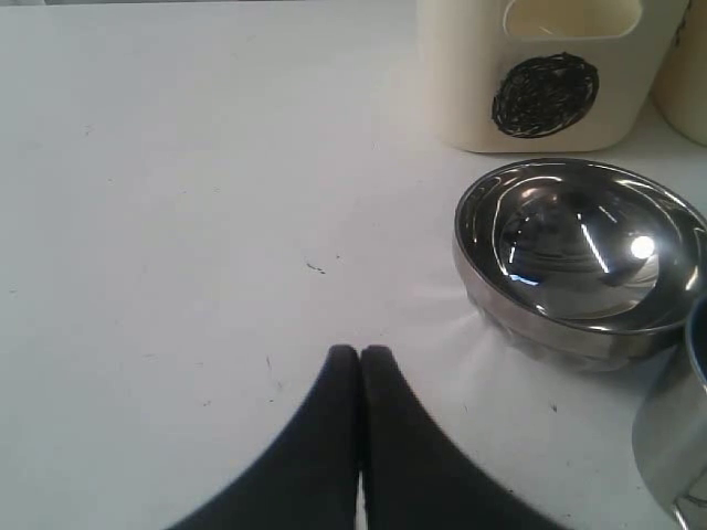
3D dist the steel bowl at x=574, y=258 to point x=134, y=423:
22 cm
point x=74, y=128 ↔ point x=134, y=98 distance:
6 cm
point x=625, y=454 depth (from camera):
23 cm
